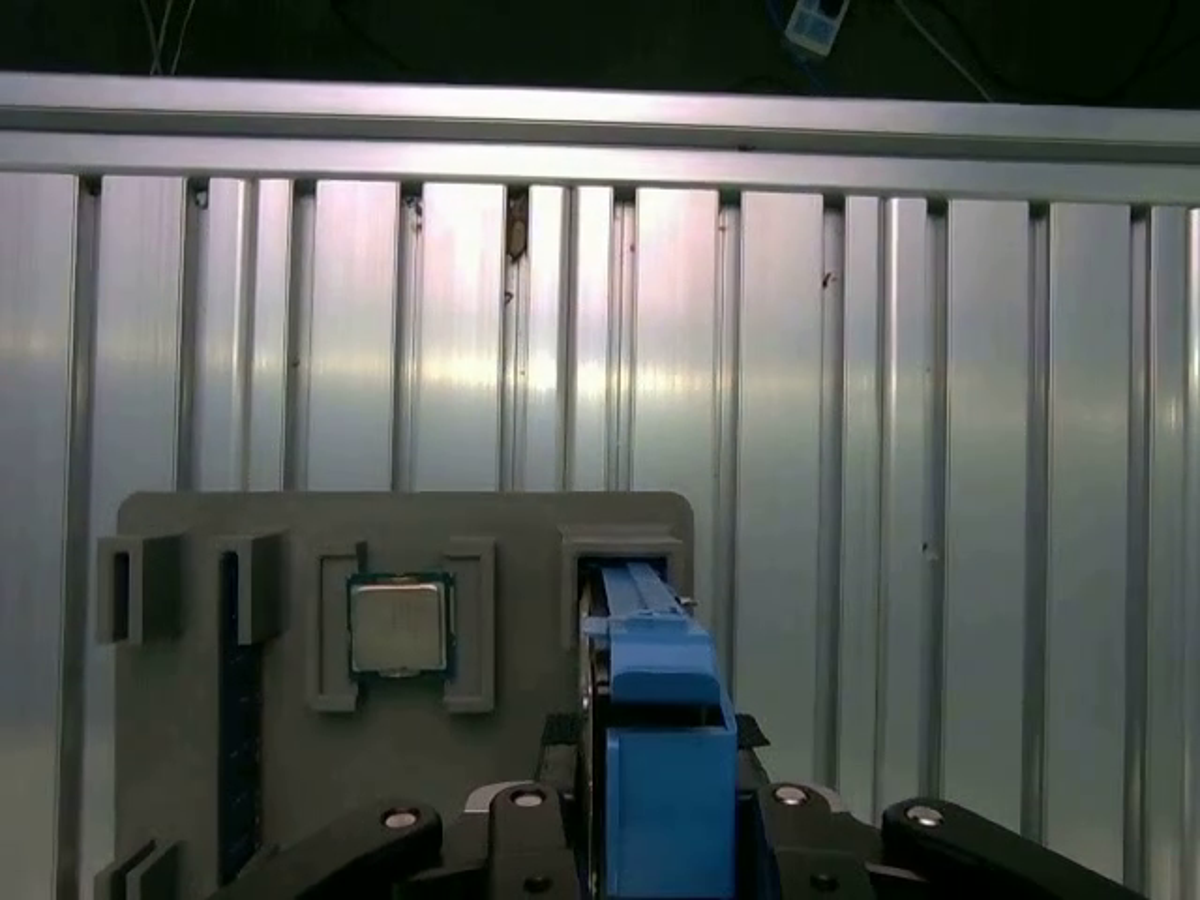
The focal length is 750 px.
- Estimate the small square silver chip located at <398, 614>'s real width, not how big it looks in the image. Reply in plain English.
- Somewhere near 0.032 m.
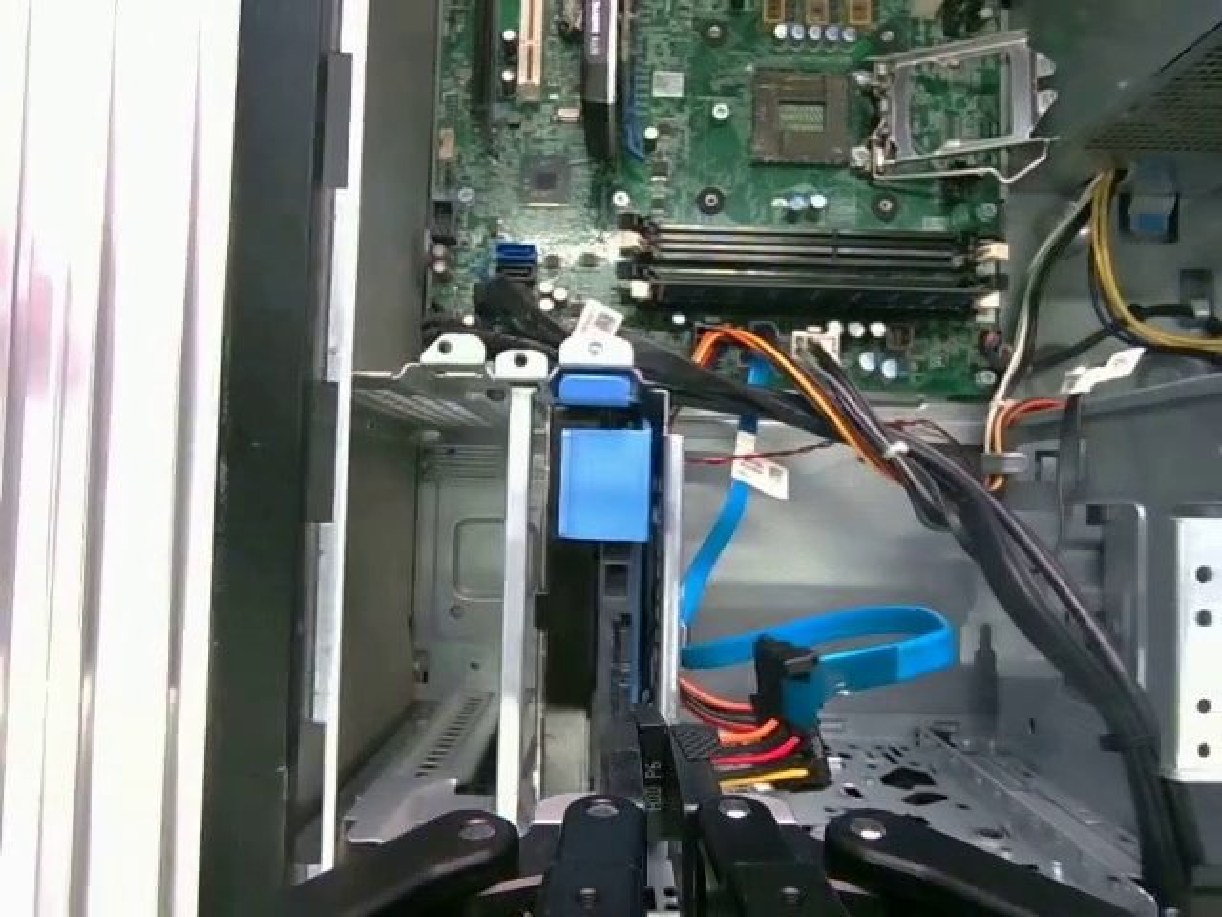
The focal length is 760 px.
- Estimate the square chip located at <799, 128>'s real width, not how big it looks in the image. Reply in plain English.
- Somewhere near 0.040 m.
